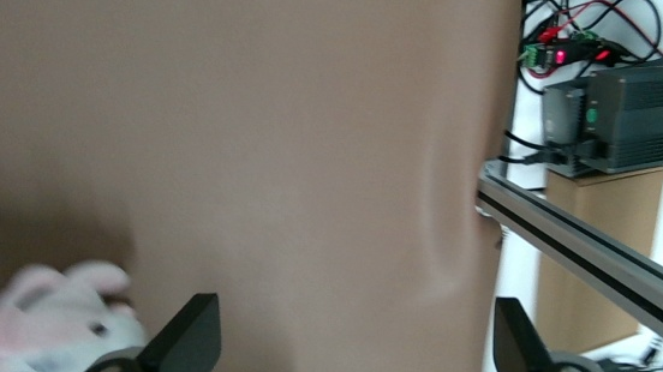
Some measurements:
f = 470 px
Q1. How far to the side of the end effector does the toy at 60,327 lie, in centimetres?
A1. 25.4 left

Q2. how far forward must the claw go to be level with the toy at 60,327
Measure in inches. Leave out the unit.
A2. 7.9

